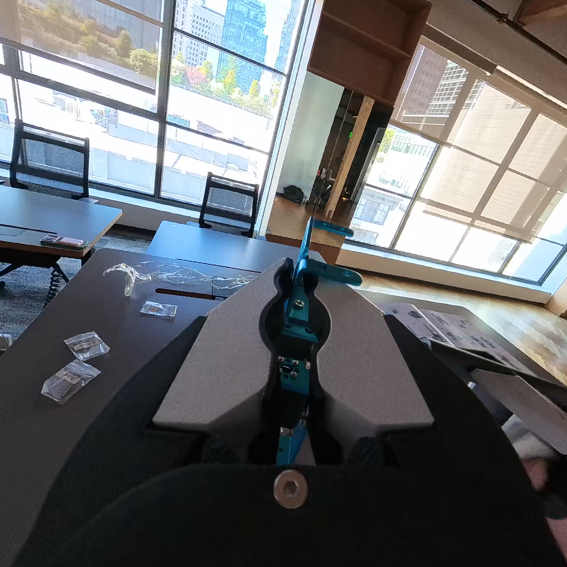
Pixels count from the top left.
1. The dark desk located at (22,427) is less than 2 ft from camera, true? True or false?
True
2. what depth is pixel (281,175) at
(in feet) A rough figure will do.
Around 11 ft
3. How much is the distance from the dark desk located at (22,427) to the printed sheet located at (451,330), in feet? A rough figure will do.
Around 3 ft
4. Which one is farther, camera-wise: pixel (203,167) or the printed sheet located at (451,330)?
Pixel (203,167)
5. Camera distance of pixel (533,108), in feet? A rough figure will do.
Around 12 ft
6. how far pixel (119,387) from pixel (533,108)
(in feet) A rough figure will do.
Around 18 ft
